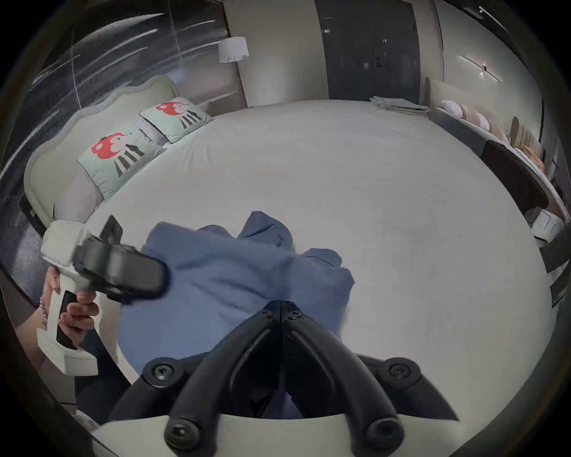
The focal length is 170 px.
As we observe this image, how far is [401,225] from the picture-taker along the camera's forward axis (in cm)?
17.2

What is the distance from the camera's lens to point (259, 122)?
1.953 feet

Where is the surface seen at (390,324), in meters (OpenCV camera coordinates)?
(0.090, 0.082, 0.112)

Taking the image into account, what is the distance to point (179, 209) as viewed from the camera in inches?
10.67

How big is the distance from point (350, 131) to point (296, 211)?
342 millimetres

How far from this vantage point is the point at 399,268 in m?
0.14

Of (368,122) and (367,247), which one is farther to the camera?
(368,122)

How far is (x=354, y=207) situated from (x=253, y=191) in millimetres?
153

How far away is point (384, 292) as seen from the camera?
5.16 inches

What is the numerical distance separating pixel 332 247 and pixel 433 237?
0.13 meters

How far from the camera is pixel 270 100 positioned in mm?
2197

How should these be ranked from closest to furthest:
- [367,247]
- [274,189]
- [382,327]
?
[382,327] < [367,247] < [274,189]

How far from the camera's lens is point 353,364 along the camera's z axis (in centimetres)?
4.9

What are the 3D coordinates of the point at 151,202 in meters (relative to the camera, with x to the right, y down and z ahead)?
(-0.326, -0.065, 0.324)

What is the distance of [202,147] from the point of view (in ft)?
1.67

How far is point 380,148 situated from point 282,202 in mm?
268

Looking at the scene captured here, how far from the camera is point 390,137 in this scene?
0.35 m

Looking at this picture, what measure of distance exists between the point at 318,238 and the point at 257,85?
2.98m

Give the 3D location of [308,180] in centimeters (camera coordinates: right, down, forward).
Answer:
(3.6, -7.6, 25.5)

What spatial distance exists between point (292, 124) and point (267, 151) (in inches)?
9.28

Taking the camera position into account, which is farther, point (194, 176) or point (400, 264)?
point (194, 176)

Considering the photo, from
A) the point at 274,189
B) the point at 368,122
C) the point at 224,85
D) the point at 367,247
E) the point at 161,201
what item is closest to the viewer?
the point at 367,247

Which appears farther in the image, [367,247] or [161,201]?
[161,201]
